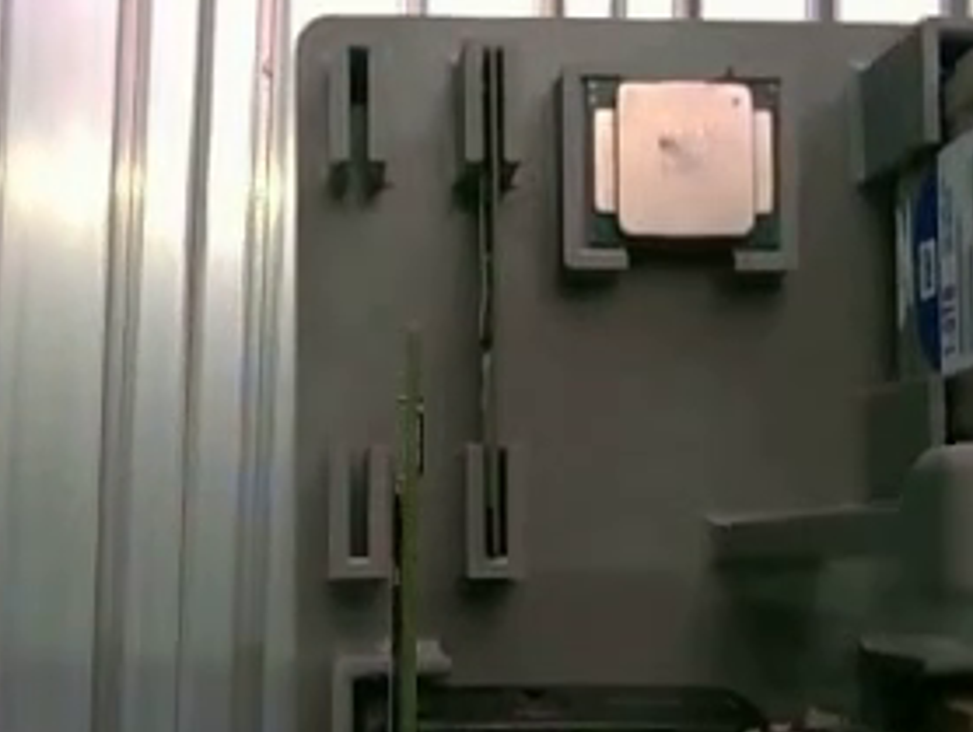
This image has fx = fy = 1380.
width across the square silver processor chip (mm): 44
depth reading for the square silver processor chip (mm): 376
